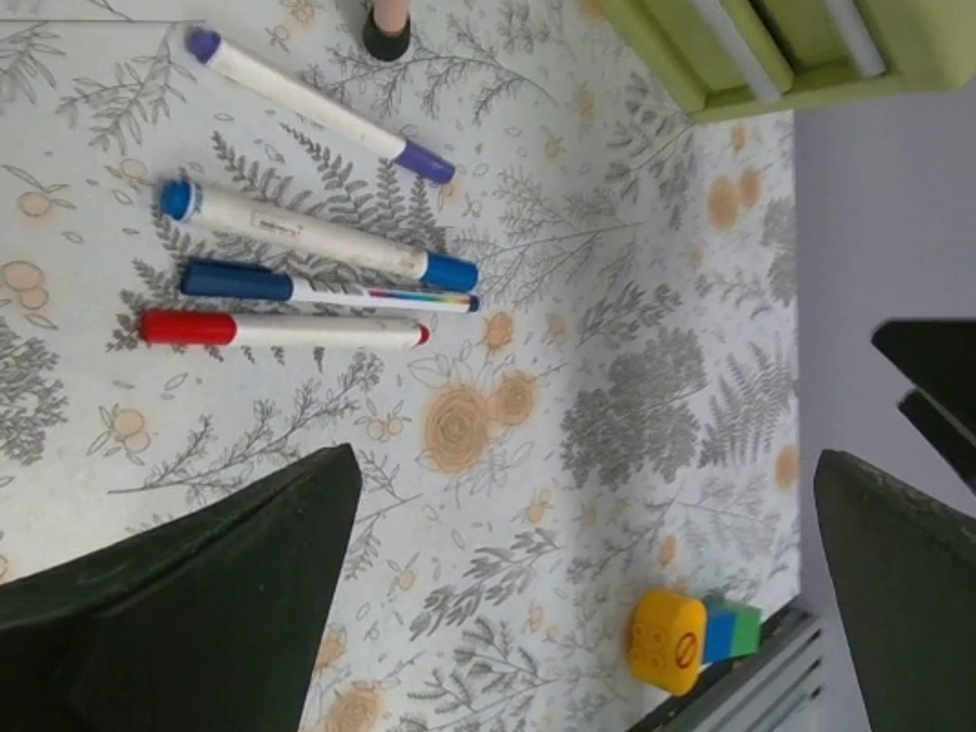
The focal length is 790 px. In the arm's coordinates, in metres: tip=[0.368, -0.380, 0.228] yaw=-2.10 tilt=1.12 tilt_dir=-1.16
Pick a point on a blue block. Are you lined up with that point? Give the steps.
Blue block: at (721, 616)
Where the gripper would land if lowered straight down: (136, 398)
Gap right in the image ≈ 0.361 m
Gap up in the image ≈ -0.177 m
Image right, in the arm's axes = (cos(yaw), sin(yaw)) = (cos(-2.10), sin(-2.10)) = (-0.505, -0.863)
Image up, in the arm's axes = (-sin(yaw), cos(yaw)) = (0.863, -0.505)
Move = gap right * image right + gap up * image up = 0.361 * (-0.505, -0.863) + (-0.177) * (0.863, -0.505) = (-0.335, -0.222) m
Goal = tip + move = (0.368, -0.380) + (-0.335, -0.222) = (0.033, -0.602) m
Length of the move = sqrt((-0.335)^2 + (-0.222)^2) = 0.402 m
Lined up (within 0.02 m)? 0.402 >= 0.02, so no
